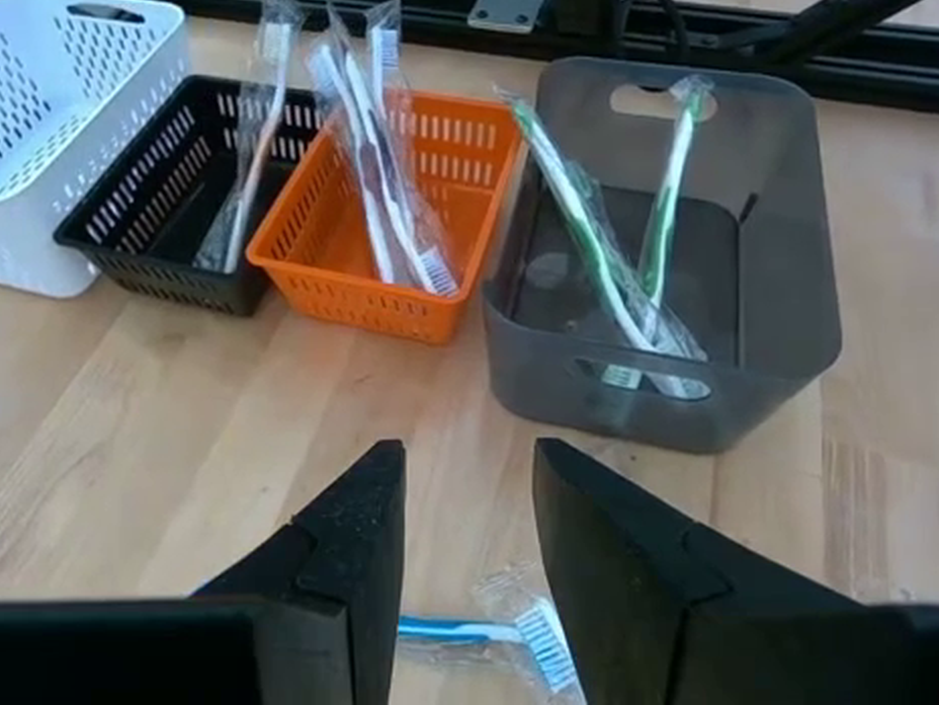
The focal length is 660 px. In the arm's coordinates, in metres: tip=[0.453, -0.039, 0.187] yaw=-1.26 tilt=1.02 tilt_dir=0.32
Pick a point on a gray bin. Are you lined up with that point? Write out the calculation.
Gray bin: pixel (713, 280)
Going straight down, the gripper lands at: (439, 690)
Error right in the picture ≈ 0.157 m
Error up in the picture ≈ 0.203 m
Picture right, in the arm's axes = (cos(yaw), sin(yaw)) = (cos(-1.26), sin(-1.26)) = (0.306, -0.952)
Picture up, in the arm's axes = (-sin(yaw), cos(yaw)) = (0.952, 0.306)
Move = error right × picture right + error up × picture up = 0.157 × (0.306, -0.952) + 0.203 × (0.952, 0.306) = (0.241, -0.087) m
Target = tip + move = (0.453, -0.039) + (0.241, -0.087) = (0.694, -0.126) m
Distance to move = √(0.241² + (-0.087)²) = 0.256 m
Lined up (within 0.02 m)? 0.256 ≥ 0.02, so no
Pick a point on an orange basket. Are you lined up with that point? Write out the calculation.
Orange basket: pixel (389, 217)
Going straight down, the gripper lands at: (439, 690)
Error right in the picture ≈ -0.021 m
Error up in the picture ≈ 0.221 m
Picture right, in the arm's axes = (cos(yaw), sin(yaw)) = (cos(-1.26), sin(-1.26)) = (0.306, -0.952)
Picture up, in the arm's axes = (-sin(yaw), cos(yaw)) = (0.952, 0.306)
Move = error right × picture right + error up × picture up = -0.021 × (0.306, -0.952) + 0.221 × (0.952, 0.306) = (0.204, 0.088) m
Target = tip + move = (0.453, -0.039) + (0.204, 0.088) = (0.657, 0.049) m
Distance to move = √(0.204² + 0.088²) = 0.222 m
Lined up (within 0.02 m)? 0.222 ≥ 0.02, so no
